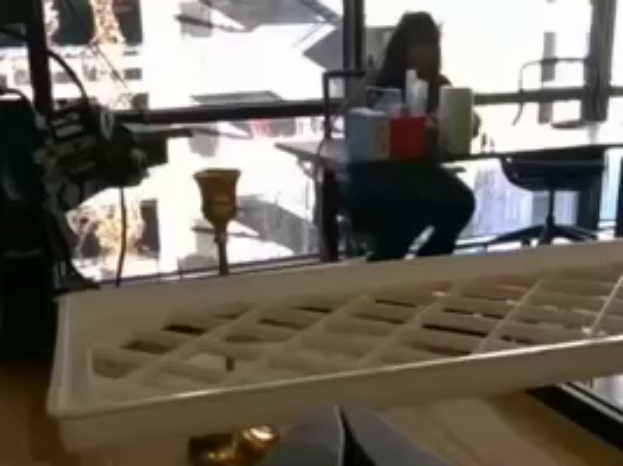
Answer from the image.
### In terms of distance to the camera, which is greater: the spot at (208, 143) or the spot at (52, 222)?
Of the spot at (208, 143) and the spot at (52, 222), the camera is farther from the spot at (208, 143).

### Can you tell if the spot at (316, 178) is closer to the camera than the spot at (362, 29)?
Yes

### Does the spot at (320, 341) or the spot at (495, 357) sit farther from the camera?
As for the spot at (320, 341) and the spot at (495, 357), the farther away is the spot at (320, 341).

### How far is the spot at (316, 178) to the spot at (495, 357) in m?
The distance separating the spot at (316, 178) and the spot at (495, 357) is roughly 2.6 metres.

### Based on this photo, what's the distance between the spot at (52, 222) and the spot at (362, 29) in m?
The distance separating the spot at (52, 222) and the spot at (362, 29) is roughly 3.4 metres.

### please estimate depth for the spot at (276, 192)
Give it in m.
The spot at (276, 192) has a depth from the camera of 3.8 metres.

